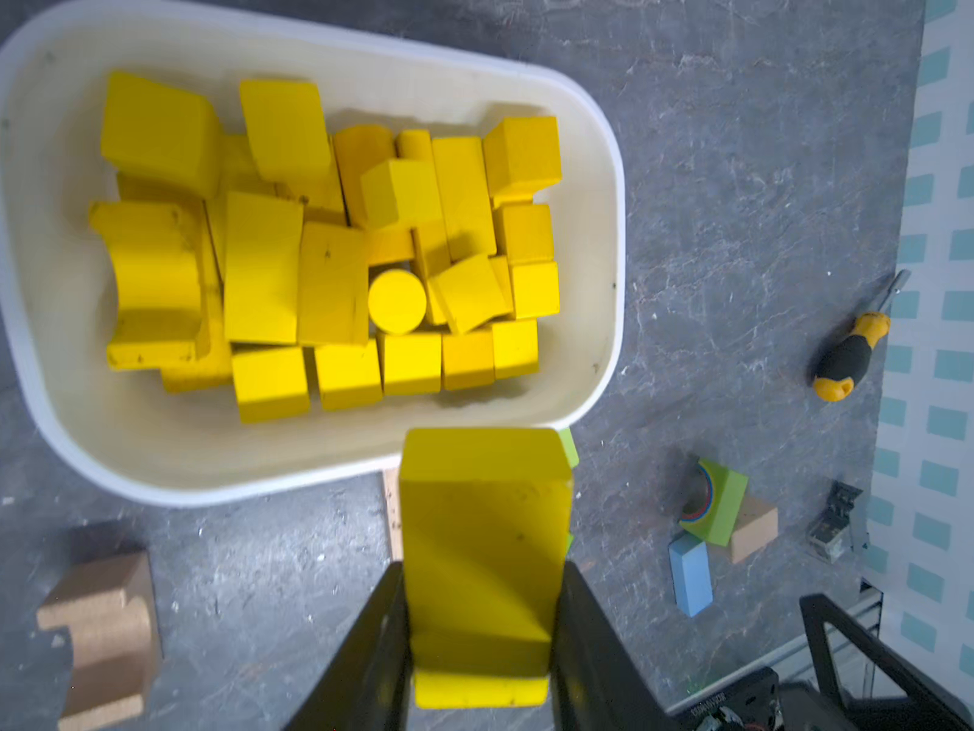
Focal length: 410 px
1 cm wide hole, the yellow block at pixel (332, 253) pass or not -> No.
